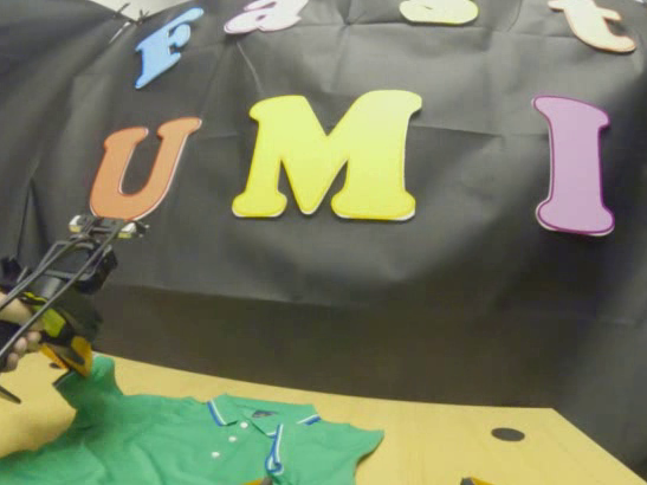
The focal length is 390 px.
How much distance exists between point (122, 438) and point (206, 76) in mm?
922

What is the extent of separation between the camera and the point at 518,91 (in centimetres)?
65.4

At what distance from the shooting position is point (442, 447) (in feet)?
1.350

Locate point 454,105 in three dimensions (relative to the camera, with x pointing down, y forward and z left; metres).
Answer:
(-0.321, 0.679, -0.243)

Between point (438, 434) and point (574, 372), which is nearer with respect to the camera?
point (438, 434)

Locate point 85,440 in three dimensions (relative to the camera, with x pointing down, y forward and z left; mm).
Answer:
(243, 331, 304)

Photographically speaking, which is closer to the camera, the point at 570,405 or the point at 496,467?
the point at 496,467

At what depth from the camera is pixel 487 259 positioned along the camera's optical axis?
0.591 m

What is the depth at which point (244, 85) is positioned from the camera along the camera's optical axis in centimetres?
83.4

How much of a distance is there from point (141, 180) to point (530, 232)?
0.826 m

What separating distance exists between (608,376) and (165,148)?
1081 mm

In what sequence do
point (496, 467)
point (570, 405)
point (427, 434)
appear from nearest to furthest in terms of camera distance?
1. point (496, 467)
2. point (427, 434)
3. point (570, 405)

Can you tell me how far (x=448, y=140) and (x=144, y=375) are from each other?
2.502ft

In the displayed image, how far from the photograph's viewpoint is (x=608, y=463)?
1.016 feet

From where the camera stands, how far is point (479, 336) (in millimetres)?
589

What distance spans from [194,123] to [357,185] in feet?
1.489

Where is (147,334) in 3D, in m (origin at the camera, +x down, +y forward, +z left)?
(0.200, 0.728, 0.384)

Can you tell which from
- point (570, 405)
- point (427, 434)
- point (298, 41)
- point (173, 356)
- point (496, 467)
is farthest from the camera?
point (298, 41)

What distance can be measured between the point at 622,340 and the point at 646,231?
0.239 meters

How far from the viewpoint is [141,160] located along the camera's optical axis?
0.835 metres

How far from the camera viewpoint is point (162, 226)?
76.6cm

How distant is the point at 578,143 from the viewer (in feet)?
1.886

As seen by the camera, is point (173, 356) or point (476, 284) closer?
point (476, 284)
